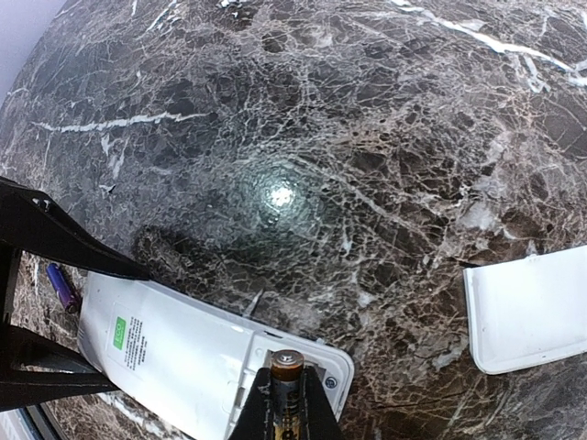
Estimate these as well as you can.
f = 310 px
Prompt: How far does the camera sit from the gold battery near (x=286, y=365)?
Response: The depth of the gold battery near (x=286, y=365) is 8.7cm.

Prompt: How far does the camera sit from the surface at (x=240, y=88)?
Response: The depth of the surface at (x=240, y=88) is 15.2cm.

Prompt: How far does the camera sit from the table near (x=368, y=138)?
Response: The depth of the table near (x=368, y=138) is 12.1cm.

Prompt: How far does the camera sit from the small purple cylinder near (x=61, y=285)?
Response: The depth of the small purple cylinder near (x=61, y=285) is 16.5cm.

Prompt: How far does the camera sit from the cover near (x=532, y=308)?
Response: The depth of the cover near (x=532, y=308) is 8.2cm.

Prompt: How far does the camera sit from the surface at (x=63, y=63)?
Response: The depth of the surface at (x=63, y=63) is 27.4cm.

